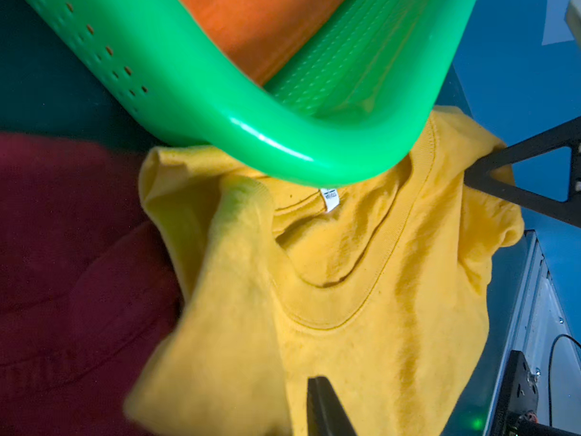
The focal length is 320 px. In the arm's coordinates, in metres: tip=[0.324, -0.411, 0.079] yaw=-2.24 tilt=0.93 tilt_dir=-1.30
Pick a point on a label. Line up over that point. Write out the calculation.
Label: pixel (329, 201)
Where the gripper would land: (201, 338)
Offset right in the picture ≈ 0.070 m
Offset up in the picture ≈ 0.061 m
Picture right, in the arm's axes = (cos(yaw), sin(yaw)) = (cos(-2.24), sin(-2.24)) = (-0.620, -0.784)
Picture up, in the arm's axes = (-sin(yaw), cos(yaw)) = (0.784, -0.620)
Move = offset right × picture right + offset up × picture up = 0.070 × (-0.620, -0.784) + 0.061 × (0.784, -0.620) = (0.004, -0.093) m
Goal = tip + move = (0.324, -0.411) + (0.004, -0.093) = (0.328, -0.504) m
Length of the move = √(0.004² + (-0.093)²) = 0.093 m
Already lined up (within 0.02 m)? 0.093 ≥ 0.02, so no
